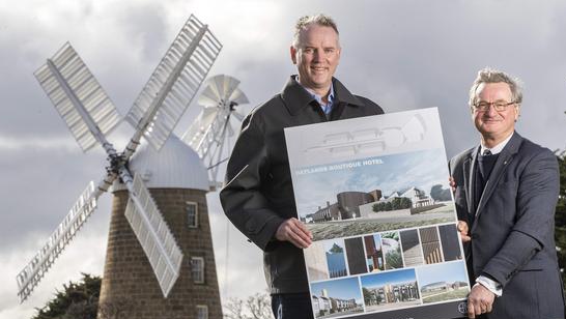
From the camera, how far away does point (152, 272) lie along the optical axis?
34.9 meters

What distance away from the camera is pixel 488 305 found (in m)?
4.74

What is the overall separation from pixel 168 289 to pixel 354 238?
93.3ft

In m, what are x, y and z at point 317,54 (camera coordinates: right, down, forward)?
(0.15, -0.44, 4.95)

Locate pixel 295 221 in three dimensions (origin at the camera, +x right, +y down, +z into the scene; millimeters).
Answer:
(51, 242, 4649)

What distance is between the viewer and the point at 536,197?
4.96 m

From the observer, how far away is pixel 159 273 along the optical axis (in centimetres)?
3327

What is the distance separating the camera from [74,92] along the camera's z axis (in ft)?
119

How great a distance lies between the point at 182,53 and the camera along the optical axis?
34844 mm

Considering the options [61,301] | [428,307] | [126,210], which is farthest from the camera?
[61,301]

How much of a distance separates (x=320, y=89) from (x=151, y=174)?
99.2 ft

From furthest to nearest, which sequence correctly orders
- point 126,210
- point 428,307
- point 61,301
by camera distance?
point 61,301
point 126,210
point 428,307

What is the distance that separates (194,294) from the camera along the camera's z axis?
35.3 m

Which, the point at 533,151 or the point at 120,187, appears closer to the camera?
the point at 533,151

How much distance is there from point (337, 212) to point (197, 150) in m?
34.5

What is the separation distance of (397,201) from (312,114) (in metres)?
0.55

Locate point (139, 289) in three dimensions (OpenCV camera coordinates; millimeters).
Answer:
(-4222, 3825, 34841)

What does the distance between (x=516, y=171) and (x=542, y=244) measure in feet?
1.12

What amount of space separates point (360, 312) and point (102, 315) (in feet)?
103

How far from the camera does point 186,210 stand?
35110mm

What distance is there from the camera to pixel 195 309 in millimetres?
35150

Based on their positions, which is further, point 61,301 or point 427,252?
point 61,301
